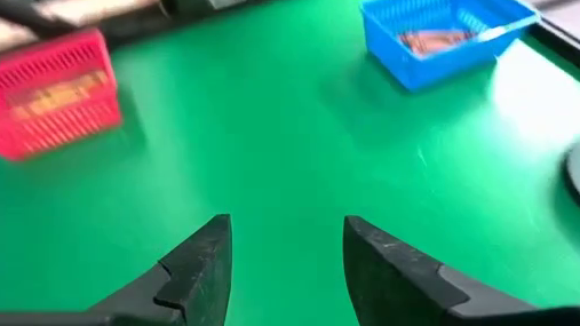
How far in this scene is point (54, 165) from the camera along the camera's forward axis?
37.6cm

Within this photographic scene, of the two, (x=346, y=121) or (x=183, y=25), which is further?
(x=183, y=25)

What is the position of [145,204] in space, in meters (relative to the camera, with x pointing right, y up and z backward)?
(-0.138, -0.039, -0.345)

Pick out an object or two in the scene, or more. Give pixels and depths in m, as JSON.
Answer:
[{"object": "red tray", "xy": [40, 93], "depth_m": 0.424}]

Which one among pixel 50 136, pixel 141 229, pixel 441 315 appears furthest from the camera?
pixel 50 136

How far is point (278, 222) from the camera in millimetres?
331

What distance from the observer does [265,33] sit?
1.634 feet

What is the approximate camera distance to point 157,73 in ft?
1.505

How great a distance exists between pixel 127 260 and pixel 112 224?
0.042m

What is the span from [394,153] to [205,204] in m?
0.188

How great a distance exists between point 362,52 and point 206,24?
21.8 cm

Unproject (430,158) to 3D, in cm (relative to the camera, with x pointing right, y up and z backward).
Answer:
(13.4, 0.4, -36.8)

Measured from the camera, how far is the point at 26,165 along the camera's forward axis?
14.86 inches

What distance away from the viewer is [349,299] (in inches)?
11.42

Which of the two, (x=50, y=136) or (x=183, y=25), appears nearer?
(x=50, y=136)

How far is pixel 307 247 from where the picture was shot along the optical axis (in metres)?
0.316

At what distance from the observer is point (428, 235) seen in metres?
0.321

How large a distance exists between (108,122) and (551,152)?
1.469 feet
